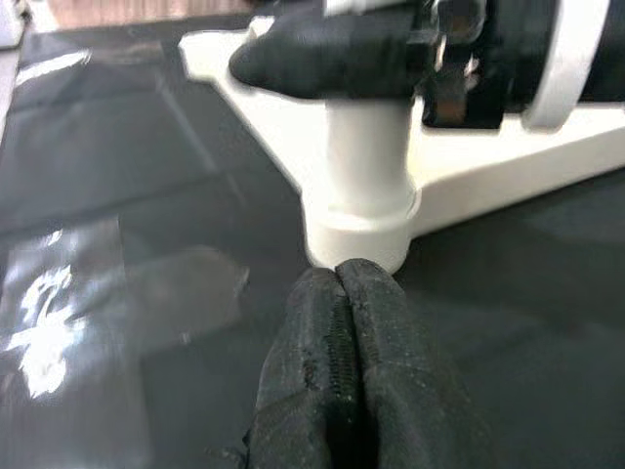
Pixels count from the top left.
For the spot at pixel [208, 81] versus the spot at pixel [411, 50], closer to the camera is the spot at pixel [411, 50].
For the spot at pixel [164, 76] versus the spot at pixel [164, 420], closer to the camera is the spot at pixel [164, 420].
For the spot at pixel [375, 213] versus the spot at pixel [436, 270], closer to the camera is the spot at pixel [375, 213].
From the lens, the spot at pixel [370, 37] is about 116 millimetres away.
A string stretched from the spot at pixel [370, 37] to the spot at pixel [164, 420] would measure 147 millimetres.
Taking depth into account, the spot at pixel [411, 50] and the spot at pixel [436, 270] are 117 millimetres apart.
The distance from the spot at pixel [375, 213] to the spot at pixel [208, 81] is 295 millimetres.
